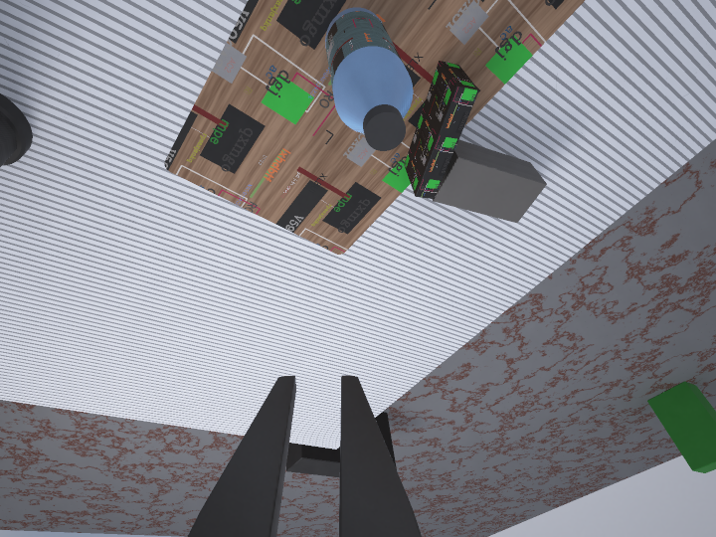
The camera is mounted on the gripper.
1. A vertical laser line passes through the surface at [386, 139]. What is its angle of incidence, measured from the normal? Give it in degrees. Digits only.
0
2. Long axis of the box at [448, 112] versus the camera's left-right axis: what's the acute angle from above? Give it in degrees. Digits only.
77
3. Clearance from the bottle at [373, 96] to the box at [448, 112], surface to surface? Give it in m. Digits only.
0.063
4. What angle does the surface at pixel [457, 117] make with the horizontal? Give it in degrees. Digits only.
0
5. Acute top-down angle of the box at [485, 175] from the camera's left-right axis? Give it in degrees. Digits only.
20
